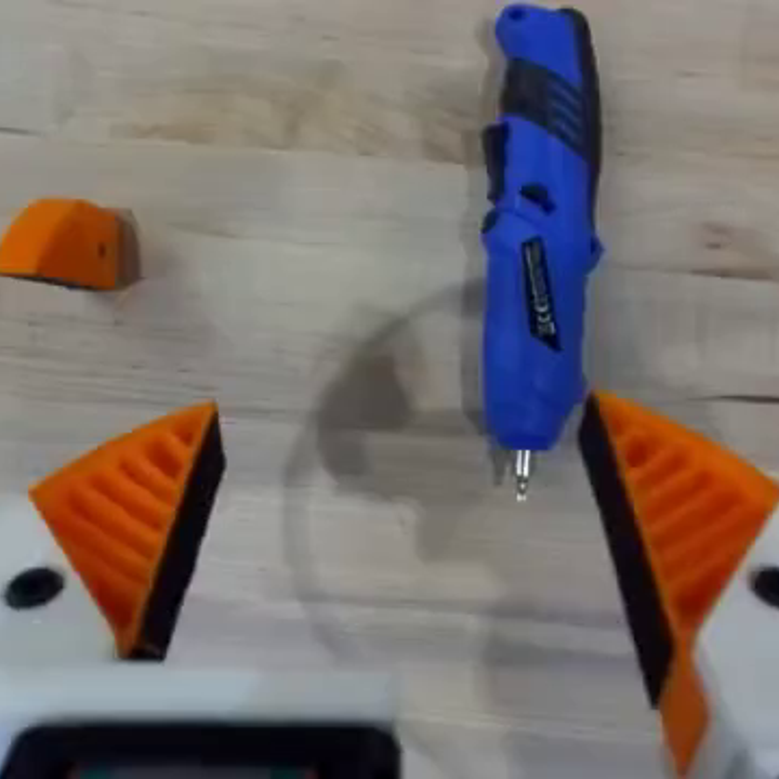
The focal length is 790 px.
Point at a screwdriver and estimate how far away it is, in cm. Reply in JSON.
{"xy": [544, 249], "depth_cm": 35.4}
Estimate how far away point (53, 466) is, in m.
0.412
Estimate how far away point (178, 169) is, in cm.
40.3
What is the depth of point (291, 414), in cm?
40.5
